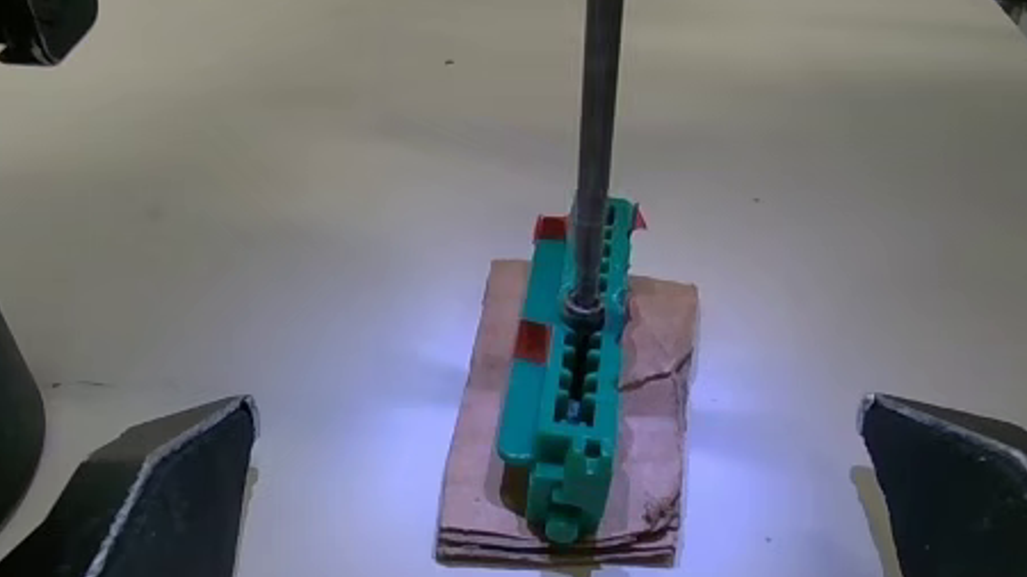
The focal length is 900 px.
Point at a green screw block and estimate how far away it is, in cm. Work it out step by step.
Location: (560, 411)
Edges: (512, 363), (619, 374)
Span in pixels = √((619 − 512)² + (374 − 363)²) = 108 px
Physical span ≈ 1.1 cm
Distance = focal length × physical span ÷ span in pixels = 900 × 1.1 ÷ 108 = 9.2 cm
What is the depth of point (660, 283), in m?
0.122
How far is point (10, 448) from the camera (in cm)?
10.0
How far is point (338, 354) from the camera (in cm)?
12.1
